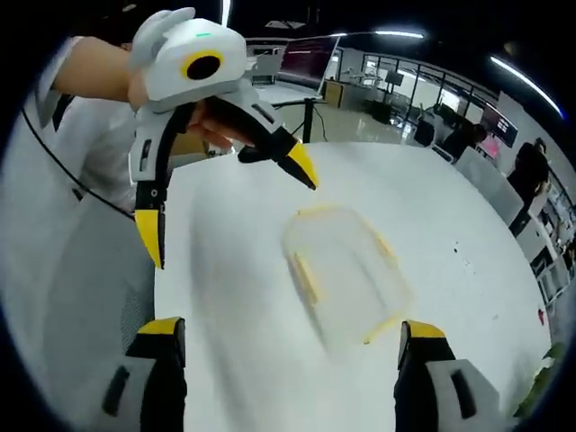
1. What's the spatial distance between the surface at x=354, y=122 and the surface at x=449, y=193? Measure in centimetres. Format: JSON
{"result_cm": 336.0}
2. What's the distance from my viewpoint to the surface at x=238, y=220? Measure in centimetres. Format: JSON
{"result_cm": 33.8}
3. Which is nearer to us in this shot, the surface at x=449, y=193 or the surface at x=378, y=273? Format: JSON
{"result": "surface at x=378, y=273"}
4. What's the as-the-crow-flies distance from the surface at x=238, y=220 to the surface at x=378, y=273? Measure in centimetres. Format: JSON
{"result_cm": 25.9}
